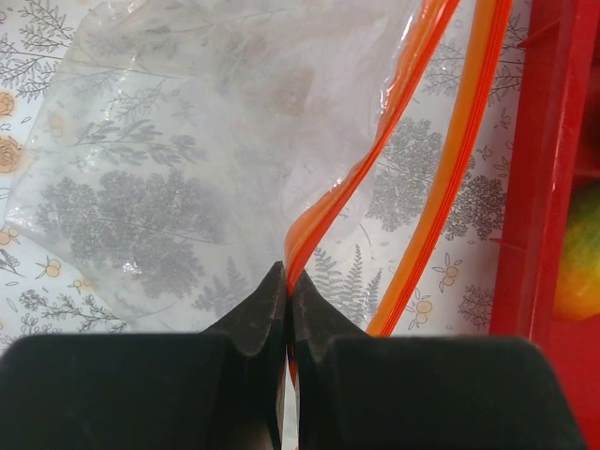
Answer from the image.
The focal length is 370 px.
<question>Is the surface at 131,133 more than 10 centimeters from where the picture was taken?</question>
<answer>Yes</answer>
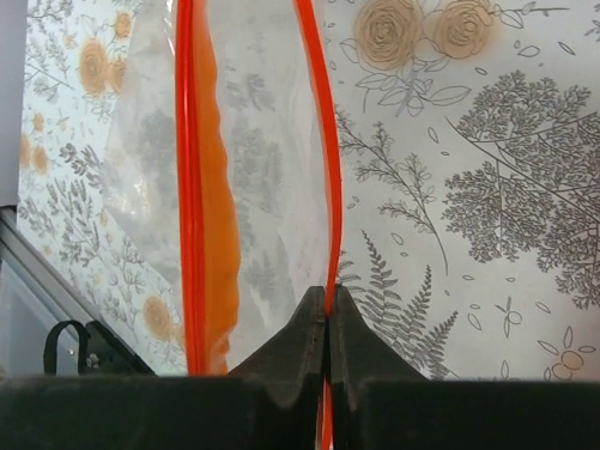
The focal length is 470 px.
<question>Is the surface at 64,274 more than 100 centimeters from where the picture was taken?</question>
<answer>No</answer>
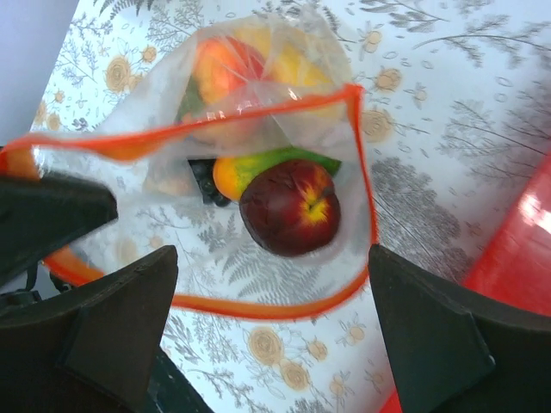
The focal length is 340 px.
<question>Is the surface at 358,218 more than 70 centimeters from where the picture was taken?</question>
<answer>No</answer>
